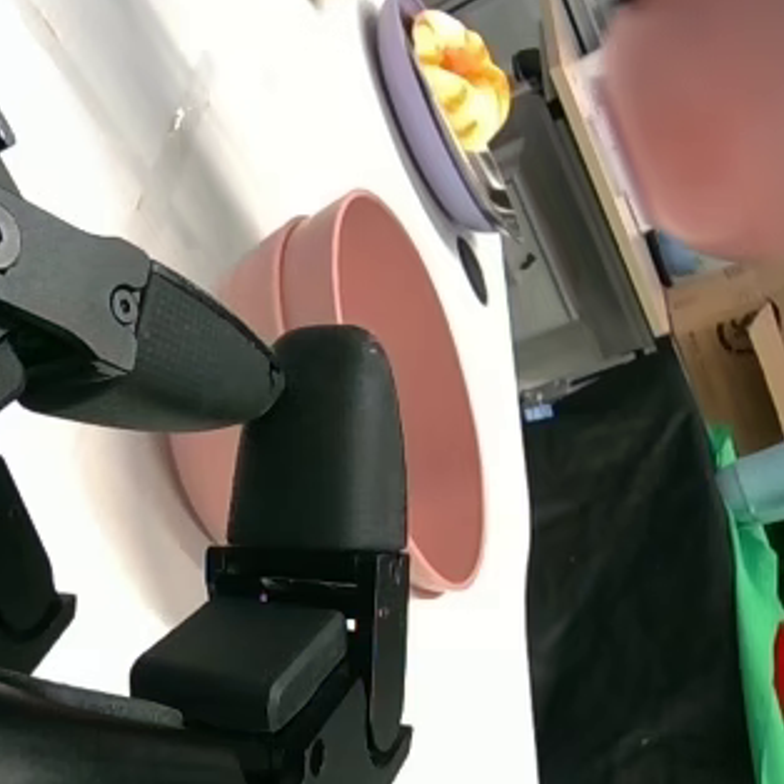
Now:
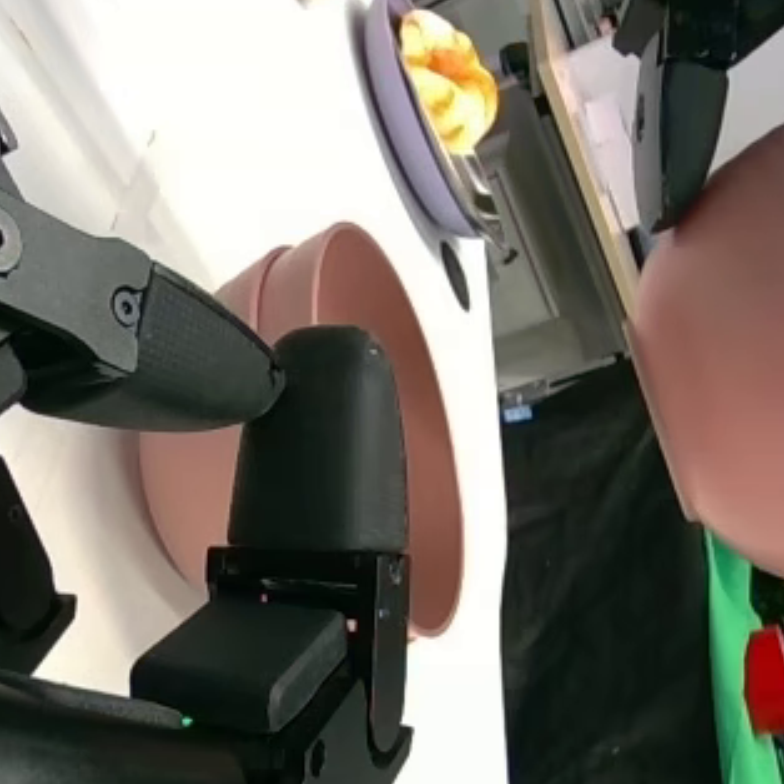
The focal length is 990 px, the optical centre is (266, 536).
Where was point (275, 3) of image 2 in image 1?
[289, 2]
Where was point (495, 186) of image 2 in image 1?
[511, 190]
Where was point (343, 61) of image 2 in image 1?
[356, 58]
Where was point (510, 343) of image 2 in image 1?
[529, 347]
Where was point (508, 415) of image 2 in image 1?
[528, 414]
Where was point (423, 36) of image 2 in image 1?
[435, 35]
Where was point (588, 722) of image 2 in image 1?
[616, 715]
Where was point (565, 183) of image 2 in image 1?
[581, 186]
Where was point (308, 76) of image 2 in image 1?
[323, 72]
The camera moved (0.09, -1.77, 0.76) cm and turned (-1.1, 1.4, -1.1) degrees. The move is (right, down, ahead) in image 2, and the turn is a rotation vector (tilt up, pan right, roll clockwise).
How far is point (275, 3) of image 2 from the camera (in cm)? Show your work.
In image 1: (289, 2)
Lens distortion: small
With the camera's turn undone = (289, 2) rotated by (1.1, -1.4, 1.1) degrees = (275, -22)
Shift in y = -22 - 3 = -25 px
Pixels from centre = -22 - 536 = -558 px
Depth = (focal length × move down - pixels from centre × move ahead) / shift = (990 × (-1.77) - (-558) × 0.76) / (-25) = (-1752.3 - (-424.08)) / (-25) = -1328.22 / (-25) = 53.1 cm
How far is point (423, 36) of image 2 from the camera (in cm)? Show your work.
In image 1: (435, 35)
Lens distortion: small
With the camera's turn undone = (435, 35) rotated by (1.1, -1.4, 1.1) degrees = (422, 16)
Shift in y = 16 - 36 = -20 px
Pixels from centre = 16 - 536 = -520 px
Depth = (focal length × move down - pixels from centre × move ahead) / shift = (990 × (-1.77) - (-520) × 0.76) / (-20) = (-1752.3 - (-395.2)) / (-20) = -1357.1 / (-20) = 67.9 cm
